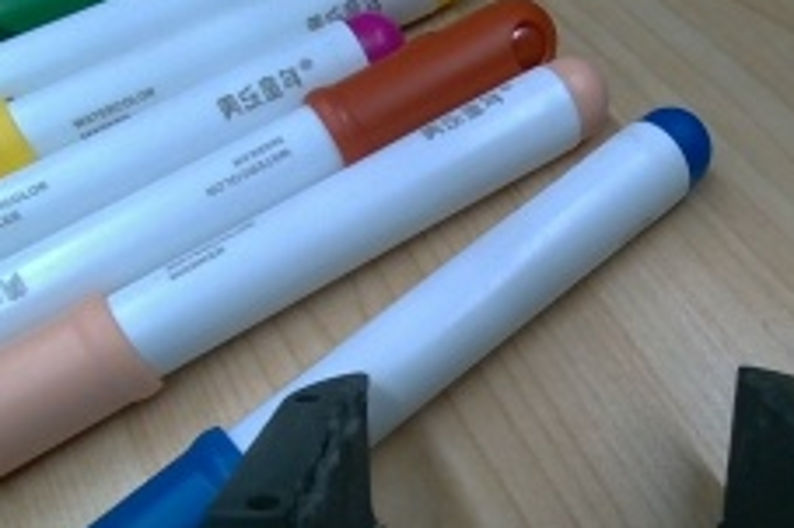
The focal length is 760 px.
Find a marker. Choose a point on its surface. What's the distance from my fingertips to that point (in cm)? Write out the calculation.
Where the fingertips would meet: at (548, 418), depth ~ 11.2 cm
Marker: at (498, 43), depth ~ 13.3 cm
Ahead = object depth - fingertip depth = 13.3 - 11.2 = 2.1 cm
Right of the fingertips ~ -0.7 cm
Down from the fingertips ~ -6.5 cm
Straight-line distance = sqrt(ahead**2 + right**2 + down**2) = sqrt(2.1**2 + (-0.7)**2 + (-6.5)**2) = 6.9 cm
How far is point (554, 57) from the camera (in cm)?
14.0
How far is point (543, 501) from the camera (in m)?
0.111
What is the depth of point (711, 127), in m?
0.141
